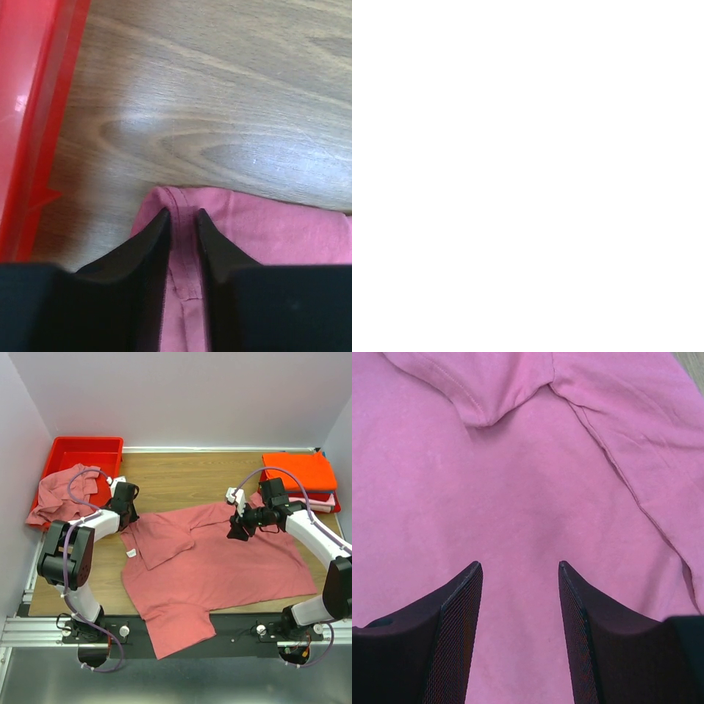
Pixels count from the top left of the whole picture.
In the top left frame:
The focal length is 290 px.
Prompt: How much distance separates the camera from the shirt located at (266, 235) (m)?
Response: approx. 0.163 meters

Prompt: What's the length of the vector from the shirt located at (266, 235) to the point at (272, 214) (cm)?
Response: approx. 1.3 centimeters

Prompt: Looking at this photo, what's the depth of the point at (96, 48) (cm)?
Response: approx. 15.4 centimeters

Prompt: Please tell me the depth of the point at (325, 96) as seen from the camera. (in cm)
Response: approx. 16.1 centimeters

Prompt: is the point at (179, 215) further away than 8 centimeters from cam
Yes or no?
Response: yes

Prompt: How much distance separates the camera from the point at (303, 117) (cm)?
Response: approx. 16.2 centimeters

